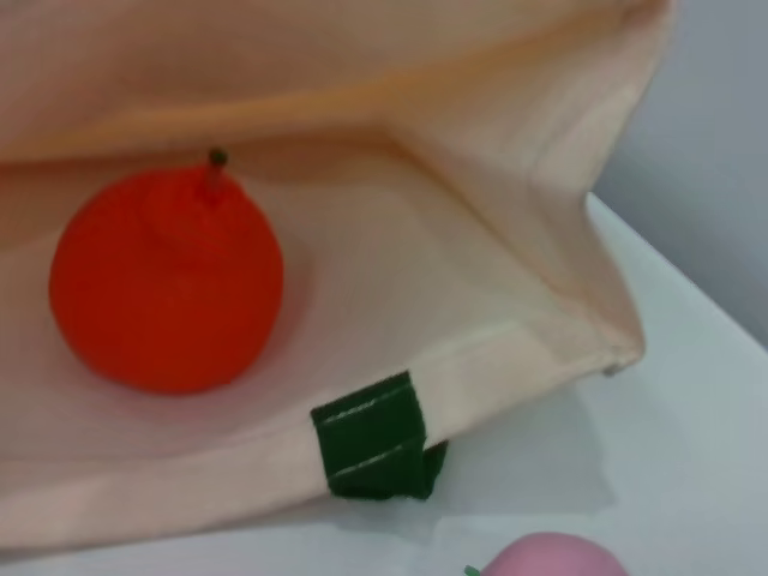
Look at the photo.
Edge to edge, the orange spans 8.4 cm.
Depth comparison of the orange and the bag: the farther is the bag.
The vector from the orange located at (166,287) to the bag located at (385,197) has a length of 13.3 cm.
